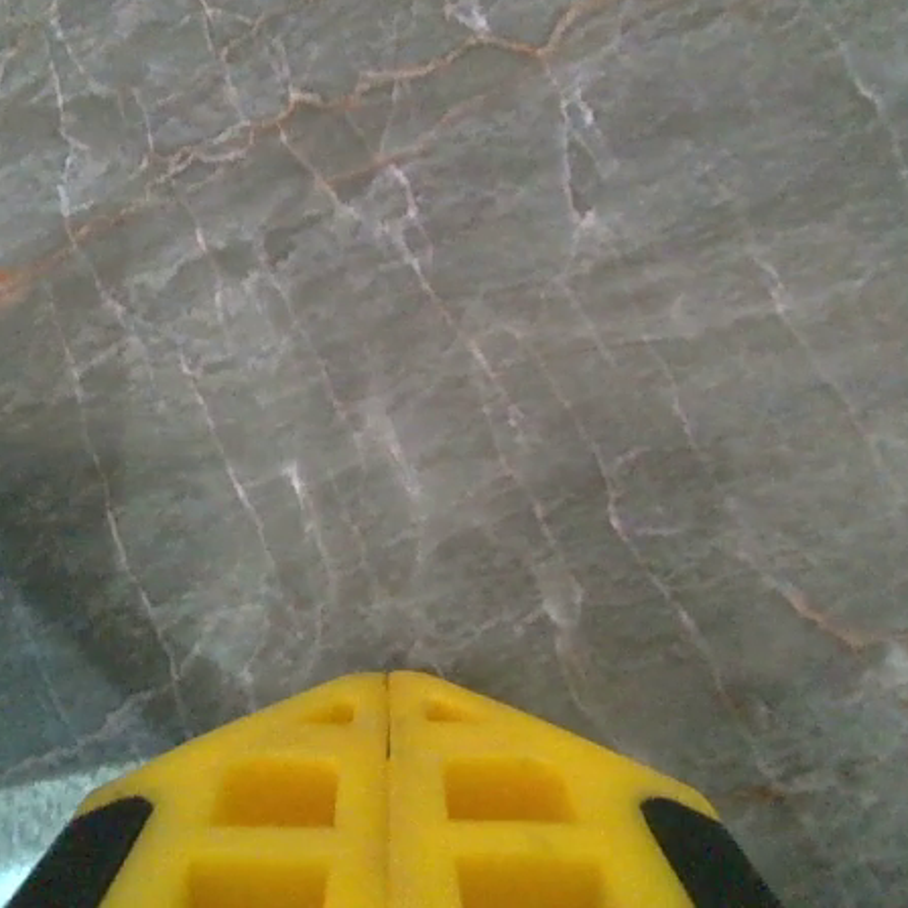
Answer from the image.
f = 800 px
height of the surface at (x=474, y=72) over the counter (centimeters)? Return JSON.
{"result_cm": 0.0}
